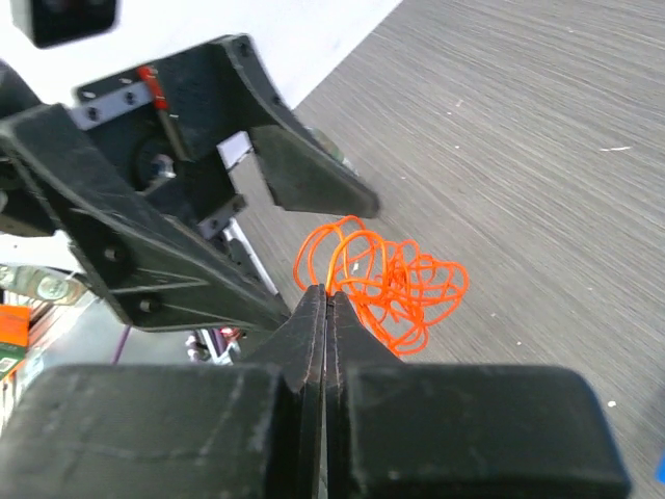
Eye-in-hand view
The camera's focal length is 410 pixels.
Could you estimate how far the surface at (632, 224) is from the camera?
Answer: 36.0 centimeters
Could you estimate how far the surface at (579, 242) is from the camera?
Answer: 37.6 centimeters
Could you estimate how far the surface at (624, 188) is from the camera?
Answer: 37.5 centimeters
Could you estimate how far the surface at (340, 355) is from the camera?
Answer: 8.5 centimeters
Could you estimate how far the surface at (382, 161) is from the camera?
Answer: 53.3 centimeters
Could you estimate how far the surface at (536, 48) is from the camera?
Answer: 48.5 centimeters
